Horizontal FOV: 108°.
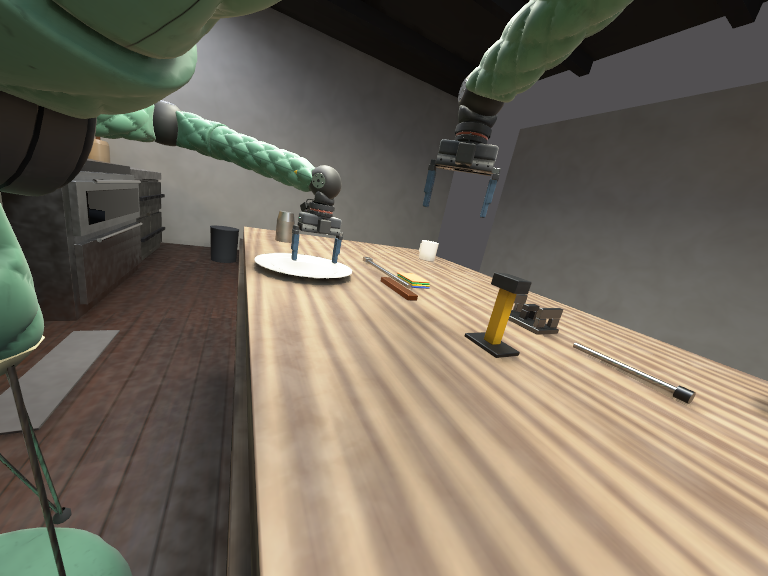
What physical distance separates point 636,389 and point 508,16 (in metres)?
3.76

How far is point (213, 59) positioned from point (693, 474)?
16.801ft

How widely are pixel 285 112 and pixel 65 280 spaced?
3495mm

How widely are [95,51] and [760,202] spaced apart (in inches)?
216.66

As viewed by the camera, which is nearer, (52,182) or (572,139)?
(52,182)

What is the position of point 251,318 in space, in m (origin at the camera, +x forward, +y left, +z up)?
(0.436, 0.208, -0.048)

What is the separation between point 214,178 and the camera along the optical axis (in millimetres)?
3923

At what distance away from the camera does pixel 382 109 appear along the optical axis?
4.60m

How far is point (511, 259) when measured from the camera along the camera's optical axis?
19.991ft

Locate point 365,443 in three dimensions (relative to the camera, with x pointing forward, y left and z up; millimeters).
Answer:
(247, 16, -138)

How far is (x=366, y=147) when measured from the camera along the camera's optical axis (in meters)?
4.68

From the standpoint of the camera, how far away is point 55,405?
3.653ft

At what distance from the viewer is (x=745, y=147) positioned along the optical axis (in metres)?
3.32

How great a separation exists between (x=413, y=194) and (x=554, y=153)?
2833 mm

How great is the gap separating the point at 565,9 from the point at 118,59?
15.86 inches

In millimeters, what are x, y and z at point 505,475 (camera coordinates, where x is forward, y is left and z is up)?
(242, -106, -163)

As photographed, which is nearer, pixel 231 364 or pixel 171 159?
pixel 231 364

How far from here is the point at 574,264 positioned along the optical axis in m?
4.95

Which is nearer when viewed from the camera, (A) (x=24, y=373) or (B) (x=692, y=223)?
(A) (x=24, y=373)

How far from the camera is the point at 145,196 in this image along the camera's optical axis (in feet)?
9.18

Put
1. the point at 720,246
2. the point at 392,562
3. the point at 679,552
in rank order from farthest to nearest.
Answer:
the point at 720,246, the point at 679,552, the point at 392,562

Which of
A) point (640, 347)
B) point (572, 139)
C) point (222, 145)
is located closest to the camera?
point (640, 347)

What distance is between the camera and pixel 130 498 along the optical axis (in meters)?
0.87
